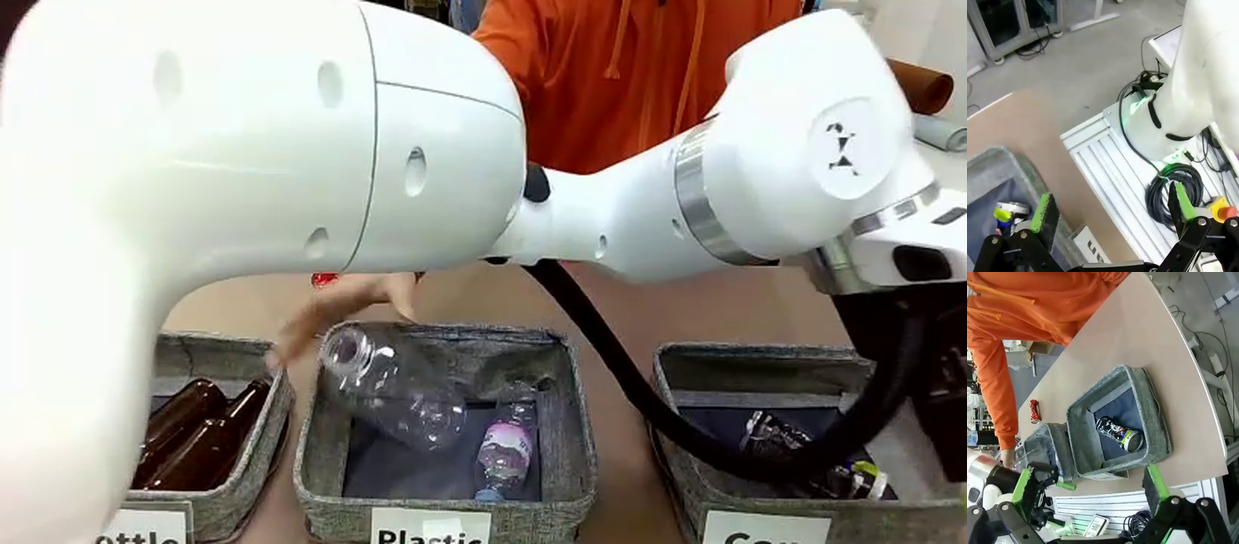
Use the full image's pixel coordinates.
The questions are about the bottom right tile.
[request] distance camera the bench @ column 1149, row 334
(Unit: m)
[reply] 0.491 metres.
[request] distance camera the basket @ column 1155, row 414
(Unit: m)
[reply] 0.429 metres.
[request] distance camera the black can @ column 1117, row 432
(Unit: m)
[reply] 0.507 metres.
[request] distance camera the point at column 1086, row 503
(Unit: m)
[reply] 0.911 metres.
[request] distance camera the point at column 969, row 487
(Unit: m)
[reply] 0.310 metres.
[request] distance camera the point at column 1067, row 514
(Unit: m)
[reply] 1.045 metres.
